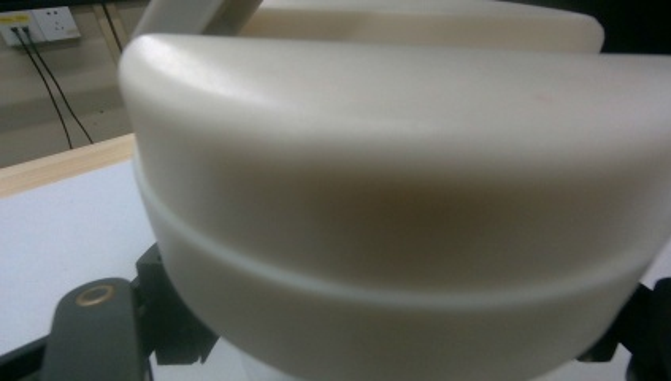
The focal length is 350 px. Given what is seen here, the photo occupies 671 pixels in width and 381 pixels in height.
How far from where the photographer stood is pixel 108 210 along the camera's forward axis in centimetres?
21.0

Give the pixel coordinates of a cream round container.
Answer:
(397,197)

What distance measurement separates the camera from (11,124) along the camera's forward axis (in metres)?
1.01

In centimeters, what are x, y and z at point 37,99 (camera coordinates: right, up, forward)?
(-89.1, 27.3, 102.5)

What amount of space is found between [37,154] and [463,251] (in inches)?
55.54

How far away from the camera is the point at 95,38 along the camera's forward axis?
107.3cm

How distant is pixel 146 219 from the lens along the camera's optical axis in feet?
0.66

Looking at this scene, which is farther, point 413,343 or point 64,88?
point 64,88

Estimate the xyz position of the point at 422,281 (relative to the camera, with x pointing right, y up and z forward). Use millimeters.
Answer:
(13, -14, 51)

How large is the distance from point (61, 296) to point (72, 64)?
1.21m

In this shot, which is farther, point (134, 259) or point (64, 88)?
point (64, 88)

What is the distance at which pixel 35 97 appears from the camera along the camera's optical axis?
1.02 metres

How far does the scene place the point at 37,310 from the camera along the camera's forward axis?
0.15 m

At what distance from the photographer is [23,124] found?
40.47 inches

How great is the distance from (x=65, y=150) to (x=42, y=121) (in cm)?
10.9

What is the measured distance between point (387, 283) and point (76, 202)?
0.24 meters

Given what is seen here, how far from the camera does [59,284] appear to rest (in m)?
0.17

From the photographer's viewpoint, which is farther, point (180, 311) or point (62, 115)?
point (62, 115)
